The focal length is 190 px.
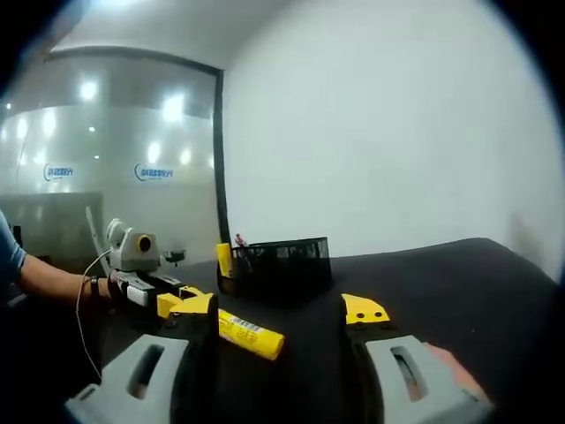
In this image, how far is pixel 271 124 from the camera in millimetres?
874

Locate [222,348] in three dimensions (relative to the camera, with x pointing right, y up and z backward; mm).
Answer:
(-64, -151, -157)

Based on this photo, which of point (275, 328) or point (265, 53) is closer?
point (275, 328)

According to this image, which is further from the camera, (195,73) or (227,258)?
(195,73)

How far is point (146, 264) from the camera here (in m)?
0.220

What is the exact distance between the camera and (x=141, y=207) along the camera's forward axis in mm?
805

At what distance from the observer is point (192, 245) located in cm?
98.5

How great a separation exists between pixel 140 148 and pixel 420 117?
52.09 inches

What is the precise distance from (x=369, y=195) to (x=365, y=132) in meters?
0.221

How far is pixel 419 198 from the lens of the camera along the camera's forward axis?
453 millimetres

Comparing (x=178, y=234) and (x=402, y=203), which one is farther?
(x=178, y=234)

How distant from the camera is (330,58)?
61.4cm

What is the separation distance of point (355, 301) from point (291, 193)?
717mm

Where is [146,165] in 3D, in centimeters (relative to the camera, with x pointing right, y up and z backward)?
(-76.4, 25.9, -84.1)

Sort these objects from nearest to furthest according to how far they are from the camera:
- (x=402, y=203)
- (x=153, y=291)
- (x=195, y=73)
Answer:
(x=153, y=291)
(x=402, y=203)
(x=195, y=73)

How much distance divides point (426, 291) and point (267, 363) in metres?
0.232

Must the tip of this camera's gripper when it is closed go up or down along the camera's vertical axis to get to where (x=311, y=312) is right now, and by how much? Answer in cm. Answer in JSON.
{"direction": "down", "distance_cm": 9.0}

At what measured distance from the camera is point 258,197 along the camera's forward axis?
946 mm

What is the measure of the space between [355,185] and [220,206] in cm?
83.8

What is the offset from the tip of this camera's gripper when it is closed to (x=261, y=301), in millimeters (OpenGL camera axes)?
(-46, -110, -185)

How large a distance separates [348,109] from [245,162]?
625mm

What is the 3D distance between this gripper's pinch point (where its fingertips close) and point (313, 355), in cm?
8.3

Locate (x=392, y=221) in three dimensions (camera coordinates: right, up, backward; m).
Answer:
(0.357, -0.032, -0.521)

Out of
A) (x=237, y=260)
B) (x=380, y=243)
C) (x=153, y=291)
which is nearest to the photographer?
(x=153, y=291)

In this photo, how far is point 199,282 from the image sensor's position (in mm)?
486

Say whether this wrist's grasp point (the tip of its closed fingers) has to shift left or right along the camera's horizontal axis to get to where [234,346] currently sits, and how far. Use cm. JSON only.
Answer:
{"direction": "left", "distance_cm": 6.2}

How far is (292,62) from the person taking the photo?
763 mm
